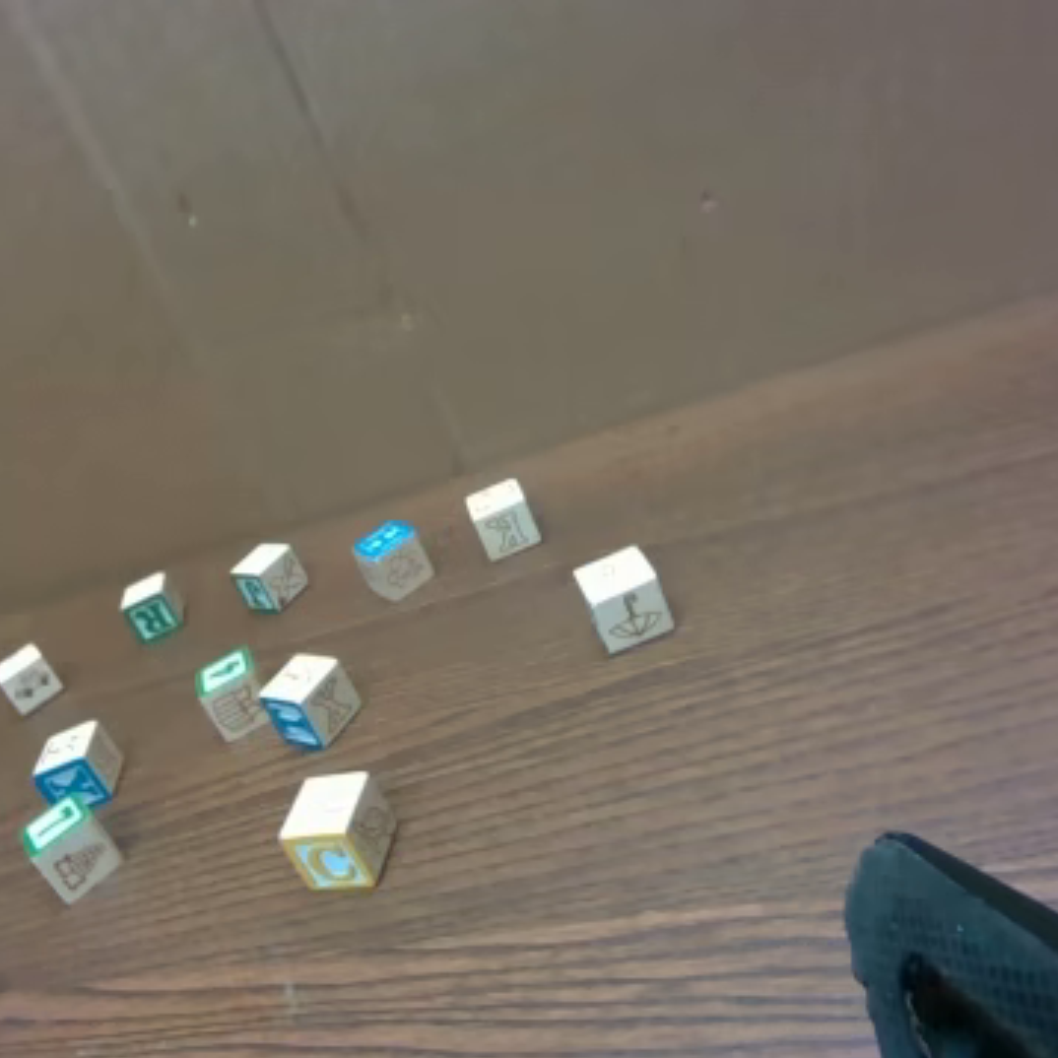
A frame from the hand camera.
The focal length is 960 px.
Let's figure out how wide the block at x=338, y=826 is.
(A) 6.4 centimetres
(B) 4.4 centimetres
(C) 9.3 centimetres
B

